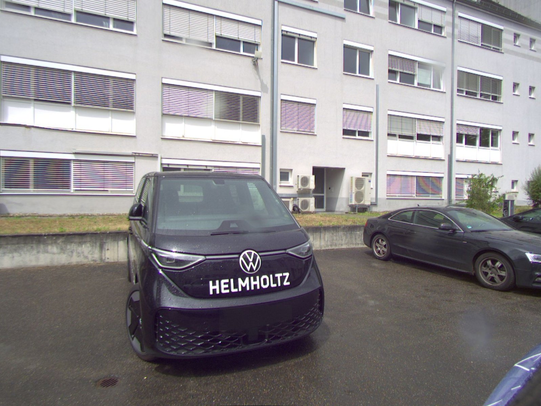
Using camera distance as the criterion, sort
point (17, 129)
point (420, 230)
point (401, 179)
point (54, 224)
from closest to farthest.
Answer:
point (420, 230), point (54, 224), point (17, 129), point (401, 179)

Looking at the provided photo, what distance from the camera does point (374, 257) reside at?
28.4 feet

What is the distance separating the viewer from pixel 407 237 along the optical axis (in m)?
7.72

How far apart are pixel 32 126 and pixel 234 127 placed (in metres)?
7.41

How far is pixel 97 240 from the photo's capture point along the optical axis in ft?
23.9

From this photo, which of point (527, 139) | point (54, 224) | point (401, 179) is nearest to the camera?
point (54, 224)

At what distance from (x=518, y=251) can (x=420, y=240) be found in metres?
1.90

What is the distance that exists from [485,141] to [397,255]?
65.1ft

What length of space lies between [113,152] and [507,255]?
12.0 m

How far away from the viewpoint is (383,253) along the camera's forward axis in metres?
8.50

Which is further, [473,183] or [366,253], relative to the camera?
[473,183]

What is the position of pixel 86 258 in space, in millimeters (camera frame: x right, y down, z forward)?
(-4034, 1181, 7202)

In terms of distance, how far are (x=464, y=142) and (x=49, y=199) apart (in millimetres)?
21531

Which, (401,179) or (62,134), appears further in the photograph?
(401,179)

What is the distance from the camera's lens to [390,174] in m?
18.1

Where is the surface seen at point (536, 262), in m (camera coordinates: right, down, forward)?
(4.22, 0.91, 5.54)

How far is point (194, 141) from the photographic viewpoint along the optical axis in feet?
44.5

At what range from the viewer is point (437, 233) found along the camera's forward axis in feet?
23.1

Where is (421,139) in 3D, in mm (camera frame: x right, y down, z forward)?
(8357, -3376, 19020)

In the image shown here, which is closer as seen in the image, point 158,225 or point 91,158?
point 158,225

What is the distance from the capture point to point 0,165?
35.8 ft

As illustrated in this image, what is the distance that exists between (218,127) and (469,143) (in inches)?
613

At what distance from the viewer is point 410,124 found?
18524 mm
